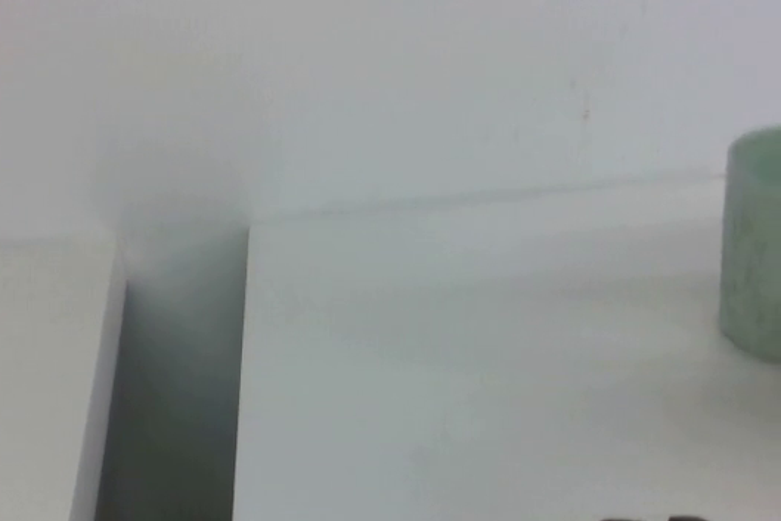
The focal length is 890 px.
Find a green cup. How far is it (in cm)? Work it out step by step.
Pixel: (749, 310)
Edge pixels: (749, 133), (749, 352)
Size in the image = 352 - 133 = 219 px
Real size ≈ 10.5 cm
Depth = focal length × real size / size in the image = 890 × 10.5 / 219 = 42.7 cm
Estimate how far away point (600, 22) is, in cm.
54.6
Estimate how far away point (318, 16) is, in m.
0.541
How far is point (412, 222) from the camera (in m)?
0.591
